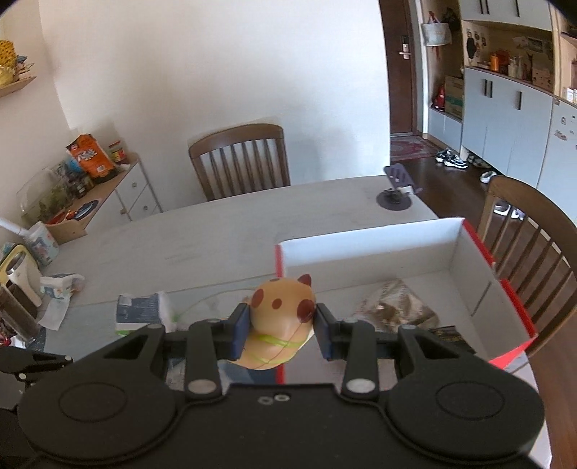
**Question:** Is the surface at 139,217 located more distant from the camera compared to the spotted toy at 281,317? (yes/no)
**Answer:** yes

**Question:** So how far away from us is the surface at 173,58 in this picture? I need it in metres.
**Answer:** 0.896 metres

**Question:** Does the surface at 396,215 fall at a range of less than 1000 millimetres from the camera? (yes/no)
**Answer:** yes

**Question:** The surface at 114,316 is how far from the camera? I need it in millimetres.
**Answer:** 442 millimetres

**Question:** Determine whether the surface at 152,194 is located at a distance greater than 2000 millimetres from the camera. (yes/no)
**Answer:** no

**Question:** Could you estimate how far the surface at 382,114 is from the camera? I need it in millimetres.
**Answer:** 1161 millimetres

